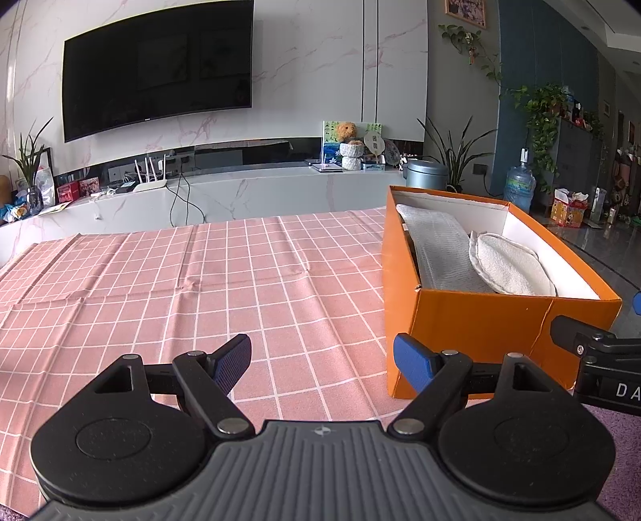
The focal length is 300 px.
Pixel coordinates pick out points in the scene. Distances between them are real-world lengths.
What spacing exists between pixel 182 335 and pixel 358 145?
5.149 feet

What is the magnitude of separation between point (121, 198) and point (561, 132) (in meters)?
3.28

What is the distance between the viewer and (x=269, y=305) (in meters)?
0.36

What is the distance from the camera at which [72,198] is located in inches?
51.01

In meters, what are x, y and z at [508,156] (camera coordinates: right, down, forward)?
(1.614, -0.964, 2.088)

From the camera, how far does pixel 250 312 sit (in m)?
0.35

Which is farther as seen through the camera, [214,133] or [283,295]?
[214,133]

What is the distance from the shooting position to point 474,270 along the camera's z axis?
0.29m

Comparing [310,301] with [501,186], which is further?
[501,186]

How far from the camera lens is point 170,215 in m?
1.40

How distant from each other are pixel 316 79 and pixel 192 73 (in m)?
0.71

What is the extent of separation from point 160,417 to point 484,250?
33.8 cm

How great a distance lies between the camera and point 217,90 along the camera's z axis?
4.284 ft

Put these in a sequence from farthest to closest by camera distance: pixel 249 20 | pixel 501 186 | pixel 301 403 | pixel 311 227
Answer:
pixel 501 186 > pixel 249 20 > pixel 311 227 > pixel 301 403

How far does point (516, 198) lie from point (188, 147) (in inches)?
96.91

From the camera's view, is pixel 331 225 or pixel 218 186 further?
pixel 218 186

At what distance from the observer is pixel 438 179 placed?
1490mm

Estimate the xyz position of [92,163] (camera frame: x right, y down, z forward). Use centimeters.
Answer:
(-138.6, -63.4, 133.1)

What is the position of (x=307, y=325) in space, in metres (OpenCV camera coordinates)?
(-0.017, 0.063, 0.332)

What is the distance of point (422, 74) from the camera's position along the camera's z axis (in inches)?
63.98

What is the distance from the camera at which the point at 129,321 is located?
1.045 ft

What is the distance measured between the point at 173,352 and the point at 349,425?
28.2cm

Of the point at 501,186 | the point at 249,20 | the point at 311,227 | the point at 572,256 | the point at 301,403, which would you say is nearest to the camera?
the point at 301,403
